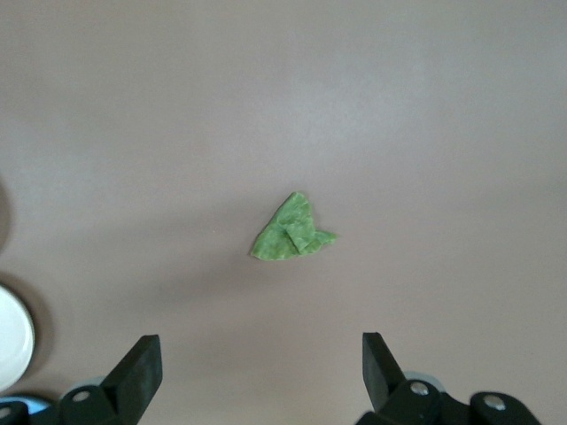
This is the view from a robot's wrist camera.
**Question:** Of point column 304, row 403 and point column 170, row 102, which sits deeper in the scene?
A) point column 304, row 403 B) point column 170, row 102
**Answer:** A) point column 304, row 403

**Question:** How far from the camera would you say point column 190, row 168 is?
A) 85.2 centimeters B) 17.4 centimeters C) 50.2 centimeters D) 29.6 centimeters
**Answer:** C) 50.2 centimeters

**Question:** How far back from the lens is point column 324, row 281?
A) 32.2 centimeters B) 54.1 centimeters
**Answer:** B) 54.1 centimeters

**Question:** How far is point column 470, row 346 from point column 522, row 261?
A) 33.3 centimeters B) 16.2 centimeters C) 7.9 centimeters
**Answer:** B) 16.2 centimeters

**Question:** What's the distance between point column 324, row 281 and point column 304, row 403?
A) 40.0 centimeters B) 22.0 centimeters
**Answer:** B) 22.0 centimeters

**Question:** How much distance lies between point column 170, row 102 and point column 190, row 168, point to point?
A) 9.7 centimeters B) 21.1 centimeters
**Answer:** A) 9.7 centimeters

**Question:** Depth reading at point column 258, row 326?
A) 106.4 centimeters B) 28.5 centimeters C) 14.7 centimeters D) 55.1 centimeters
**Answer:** D) 55.1 centimeters

